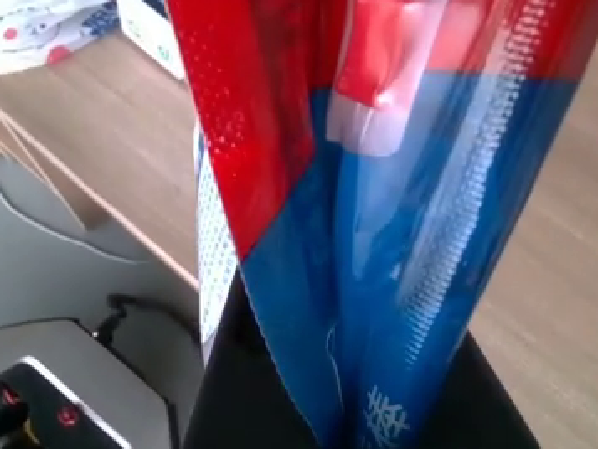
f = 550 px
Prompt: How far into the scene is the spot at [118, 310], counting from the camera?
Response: 1.131 m

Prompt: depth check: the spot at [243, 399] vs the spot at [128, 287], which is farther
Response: the spot at [128, 287]

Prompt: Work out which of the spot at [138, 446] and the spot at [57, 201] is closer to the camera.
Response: the spot at [138, 446]

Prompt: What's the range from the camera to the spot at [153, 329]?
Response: 1.132 m

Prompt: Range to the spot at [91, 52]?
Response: 0.550 m

